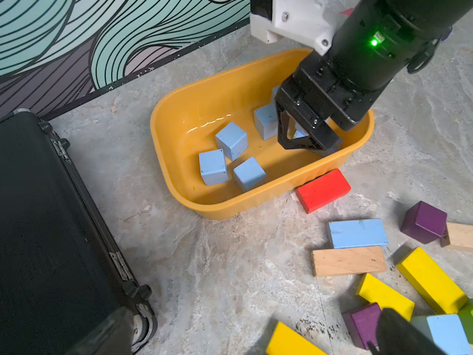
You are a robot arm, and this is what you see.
the wooden brick @ (x=354, y=260) lateral displacement:
10.8cm to the right
left or right the blue brick @ (x=354, y=232):
Right
the black case @ (x=27, y=301) fingertip range:
22.7cm
